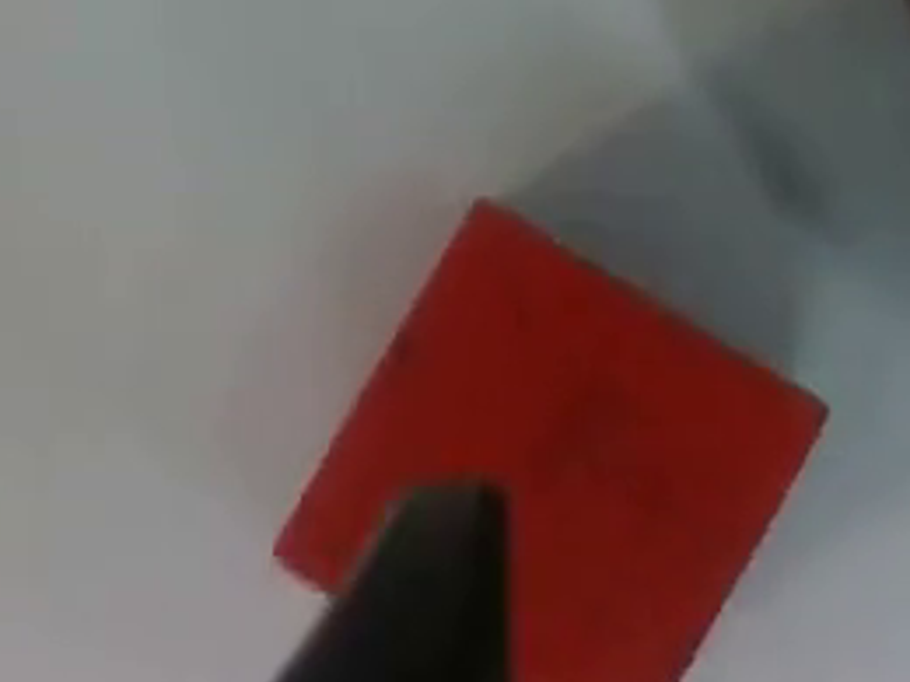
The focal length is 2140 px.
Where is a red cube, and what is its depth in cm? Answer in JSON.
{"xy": [642, 449], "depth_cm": 25.1}
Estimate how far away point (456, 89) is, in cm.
30.4
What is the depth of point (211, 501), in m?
0.298
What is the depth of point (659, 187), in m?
0.302
